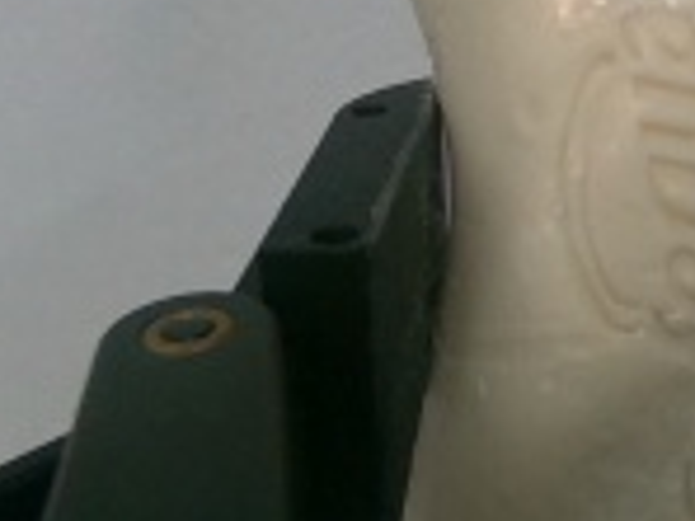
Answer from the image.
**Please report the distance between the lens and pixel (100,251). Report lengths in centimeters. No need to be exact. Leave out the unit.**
16

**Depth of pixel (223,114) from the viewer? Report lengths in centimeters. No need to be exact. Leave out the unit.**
16

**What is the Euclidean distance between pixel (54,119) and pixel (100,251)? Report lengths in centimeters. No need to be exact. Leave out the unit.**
2

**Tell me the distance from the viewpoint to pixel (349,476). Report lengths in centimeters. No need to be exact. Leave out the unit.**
8

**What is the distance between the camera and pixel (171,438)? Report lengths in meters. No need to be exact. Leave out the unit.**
0.07

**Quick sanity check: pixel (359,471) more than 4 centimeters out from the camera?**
yes

